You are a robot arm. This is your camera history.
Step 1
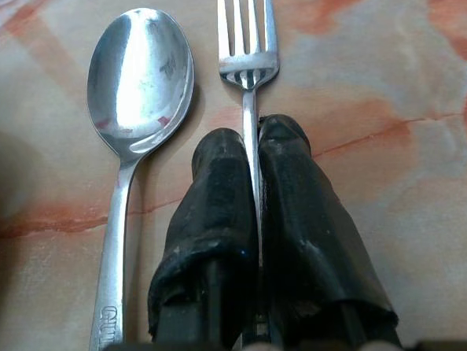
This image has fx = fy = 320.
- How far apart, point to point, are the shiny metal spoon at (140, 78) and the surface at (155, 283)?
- About 73 mm, straight-line.
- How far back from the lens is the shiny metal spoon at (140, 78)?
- Close to 110 mm.
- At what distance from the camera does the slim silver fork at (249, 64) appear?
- It's roughly 129 mm from the lens.
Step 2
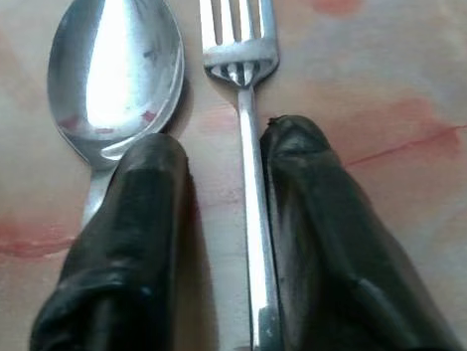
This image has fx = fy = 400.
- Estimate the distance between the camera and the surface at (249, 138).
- Looks like 108 mm.
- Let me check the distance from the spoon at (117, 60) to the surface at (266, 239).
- It comes to 63 mm.
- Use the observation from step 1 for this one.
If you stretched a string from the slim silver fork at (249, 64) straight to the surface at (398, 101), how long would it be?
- Around 58 mm, point to point.
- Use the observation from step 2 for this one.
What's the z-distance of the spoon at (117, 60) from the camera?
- Estimated at 109 mm.
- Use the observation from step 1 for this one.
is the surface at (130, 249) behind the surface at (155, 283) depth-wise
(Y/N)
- Y
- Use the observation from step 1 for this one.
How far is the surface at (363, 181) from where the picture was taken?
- Somewhere near 97 mm.
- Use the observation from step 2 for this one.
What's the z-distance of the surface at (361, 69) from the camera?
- The surface at (361, 69) sits about 123 mm away.
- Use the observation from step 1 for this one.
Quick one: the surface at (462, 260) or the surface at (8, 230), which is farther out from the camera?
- the surface at (8, 230)
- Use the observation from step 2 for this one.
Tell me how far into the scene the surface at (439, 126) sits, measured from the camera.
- Close to 111 mm.
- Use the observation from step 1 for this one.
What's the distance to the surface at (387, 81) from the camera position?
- Looks like 114 mm.
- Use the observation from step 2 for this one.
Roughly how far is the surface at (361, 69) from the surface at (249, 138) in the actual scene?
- Roughly 43 mm.
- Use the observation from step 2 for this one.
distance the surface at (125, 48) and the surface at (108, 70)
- The distance is about 8 mm.
